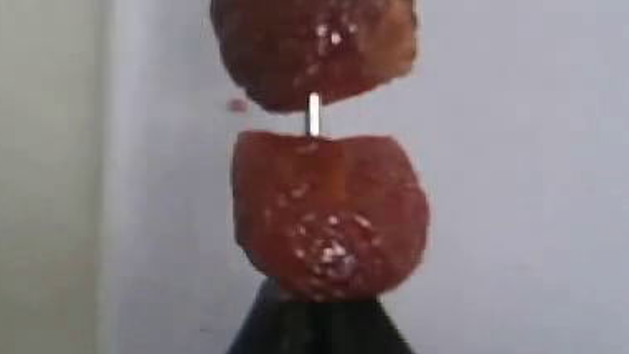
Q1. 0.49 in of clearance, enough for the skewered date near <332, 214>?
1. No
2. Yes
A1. 1.

